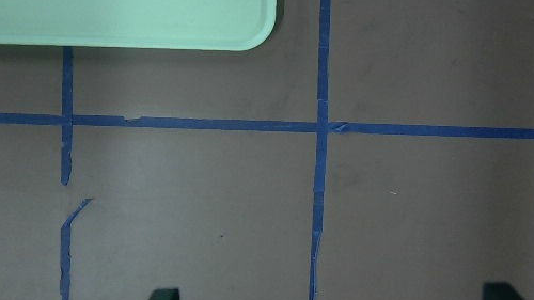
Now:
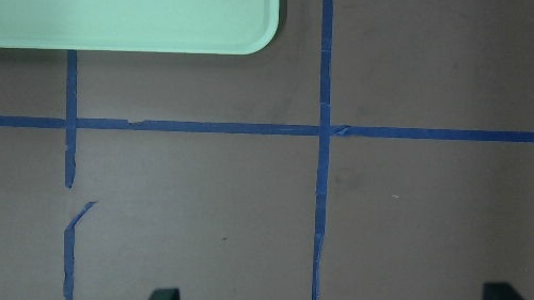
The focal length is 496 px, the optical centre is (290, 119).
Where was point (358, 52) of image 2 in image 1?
[356, 49]
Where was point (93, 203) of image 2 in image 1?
[89, 200]
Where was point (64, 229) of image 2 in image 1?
[60, 226]
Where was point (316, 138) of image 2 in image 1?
[314, 135]
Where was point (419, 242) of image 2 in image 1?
[417, 240]
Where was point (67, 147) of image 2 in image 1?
[63, 144]
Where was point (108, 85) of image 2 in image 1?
[104, 82]
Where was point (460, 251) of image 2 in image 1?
[459, 248]
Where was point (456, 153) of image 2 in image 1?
[454, 150]
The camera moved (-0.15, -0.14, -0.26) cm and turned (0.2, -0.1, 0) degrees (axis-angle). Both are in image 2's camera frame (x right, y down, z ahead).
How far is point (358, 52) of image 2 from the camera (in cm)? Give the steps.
Same point in image 1: (356, 49)
Lens distortion: small
With the camera's turn undone = (356, 49) rotated by (-0.2, 0.1, 0) degrees = (357, 51)
Disparity in x = 357 - 358 = -1 px, too small to triangulate
Estimated depth ≈ 47.8 cm
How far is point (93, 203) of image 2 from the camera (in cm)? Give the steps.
Same point in image 1: (89, 200)
Lens distortion: small
With the camera's turn undone = (89, 200) rotated by (-0.2, 0.1, 0) degrees = (90, 202)
Disparity in x = 90 - 93 = -3 px, too small to triangulate
Estimated depth ≈ 48.5 cm
